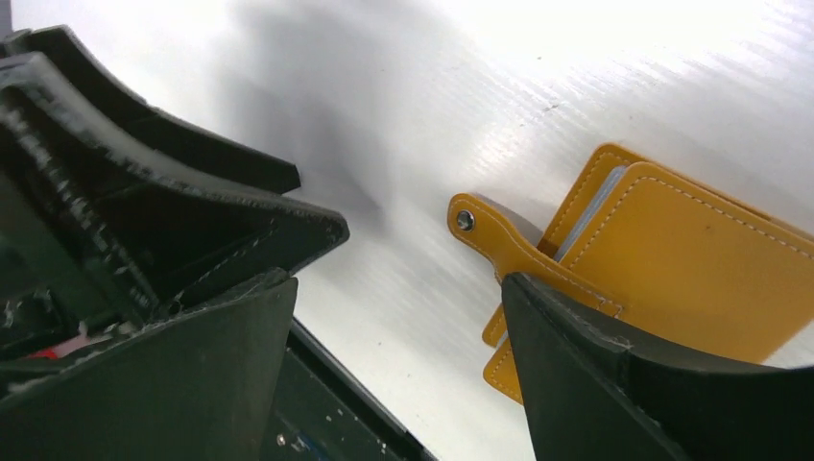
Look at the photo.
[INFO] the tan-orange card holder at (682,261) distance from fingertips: 0.09 m
